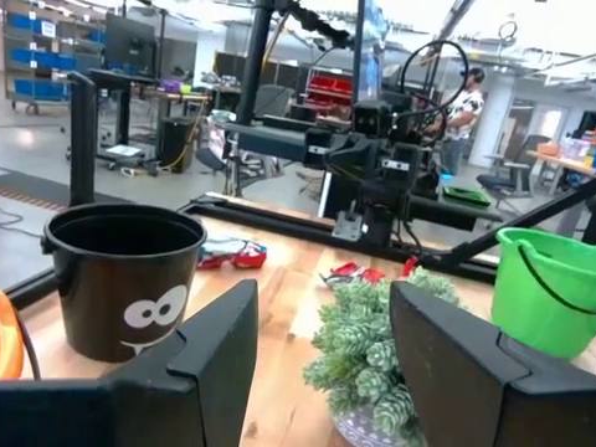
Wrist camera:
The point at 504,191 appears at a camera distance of 4.03 m.
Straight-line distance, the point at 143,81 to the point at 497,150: 3.84 m.
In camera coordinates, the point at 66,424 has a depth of 0.04 m.
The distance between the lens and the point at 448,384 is 0.08 m.
